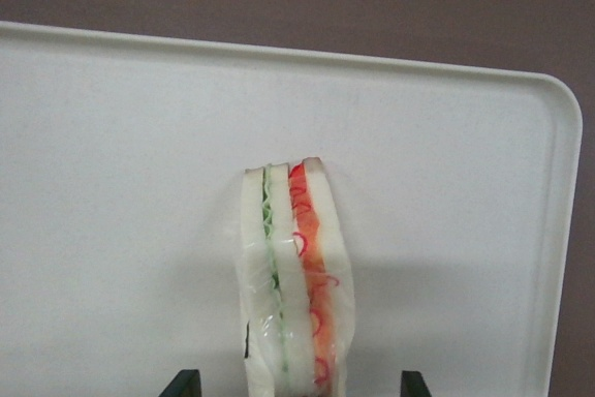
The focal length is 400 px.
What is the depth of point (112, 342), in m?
0.240
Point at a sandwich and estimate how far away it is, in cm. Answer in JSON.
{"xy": [295, 300], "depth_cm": 17.5}
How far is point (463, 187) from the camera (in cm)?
25.9
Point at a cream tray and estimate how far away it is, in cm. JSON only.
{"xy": [124, 154], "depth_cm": 22.5}
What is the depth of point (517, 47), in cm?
25.1
